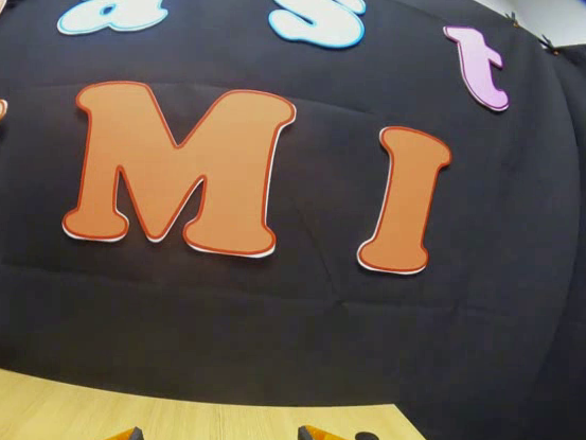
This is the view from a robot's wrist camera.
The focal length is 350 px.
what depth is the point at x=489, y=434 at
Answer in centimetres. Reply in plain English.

Along the camera's viewing axis, the point at x=489, y=434 is 76.1 cm out.

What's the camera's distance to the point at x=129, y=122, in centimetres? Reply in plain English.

The z-distance from the camera to the point at x=129, y=122 is 49.6 cm.

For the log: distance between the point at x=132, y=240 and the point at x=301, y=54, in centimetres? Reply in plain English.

The estimated distance from the point at x=301, y=54 to the point at x=132, y=240 is 47.7 cm.

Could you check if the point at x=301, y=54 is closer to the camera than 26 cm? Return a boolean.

false

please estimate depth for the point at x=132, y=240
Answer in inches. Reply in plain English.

Looking through the camera, the point at x=132, y=240 is about 20.3 in away.

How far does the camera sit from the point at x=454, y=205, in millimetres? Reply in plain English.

The camera sees the point at x=454, y=205 at a depth of 635 mm.

